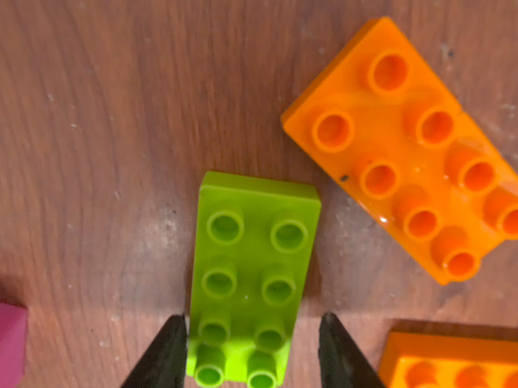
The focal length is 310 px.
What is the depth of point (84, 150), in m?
0.09
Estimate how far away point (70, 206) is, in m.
0.09
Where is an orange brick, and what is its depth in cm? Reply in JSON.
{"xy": [377, 119], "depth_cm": 7.3}
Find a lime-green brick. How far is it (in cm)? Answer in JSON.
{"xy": [256, 216], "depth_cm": 8.0}
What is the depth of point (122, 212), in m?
0.09
